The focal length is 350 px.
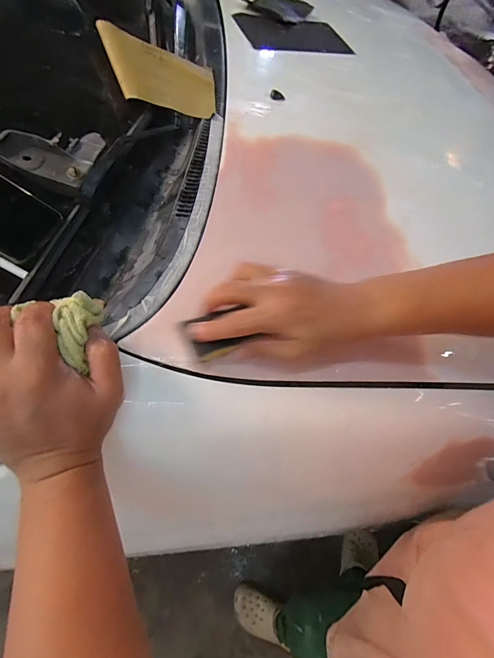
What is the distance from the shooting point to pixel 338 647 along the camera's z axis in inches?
19.62

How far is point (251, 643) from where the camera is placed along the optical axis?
1.133 m

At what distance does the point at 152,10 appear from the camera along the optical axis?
66.5 cm

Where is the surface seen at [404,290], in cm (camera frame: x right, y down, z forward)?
(15.1, -3.7, 33.9)

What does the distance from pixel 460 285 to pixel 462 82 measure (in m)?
0.785

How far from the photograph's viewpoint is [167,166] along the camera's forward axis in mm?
512

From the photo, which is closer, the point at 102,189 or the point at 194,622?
the point at 102,189

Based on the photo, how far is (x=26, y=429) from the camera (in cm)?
24.7

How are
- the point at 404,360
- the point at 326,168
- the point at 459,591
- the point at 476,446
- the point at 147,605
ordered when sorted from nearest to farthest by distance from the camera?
the point at 459,591 < the point at 404,360 < the point at 476,446 < the point at 326,168 < the point at 147,605

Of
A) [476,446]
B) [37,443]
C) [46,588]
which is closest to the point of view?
[46,588]

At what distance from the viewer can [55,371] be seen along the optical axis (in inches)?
9.87

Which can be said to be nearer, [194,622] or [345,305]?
[345,305]

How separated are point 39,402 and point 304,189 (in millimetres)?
403

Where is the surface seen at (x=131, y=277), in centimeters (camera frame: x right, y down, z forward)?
(-12.7, -5.6, 38.8)

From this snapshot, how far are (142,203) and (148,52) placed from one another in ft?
0.912

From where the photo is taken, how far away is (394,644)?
0.421m

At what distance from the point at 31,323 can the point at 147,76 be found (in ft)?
1.495

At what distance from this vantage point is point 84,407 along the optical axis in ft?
0.848

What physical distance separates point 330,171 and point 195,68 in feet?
0.959

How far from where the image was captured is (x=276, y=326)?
0.313 meters

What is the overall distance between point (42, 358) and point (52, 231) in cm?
19.0

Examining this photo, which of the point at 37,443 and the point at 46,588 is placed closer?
the point at 46,588

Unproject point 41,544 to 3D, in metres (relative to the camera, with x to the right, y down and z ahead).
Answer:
(-0.128, 0.134, 0.220)
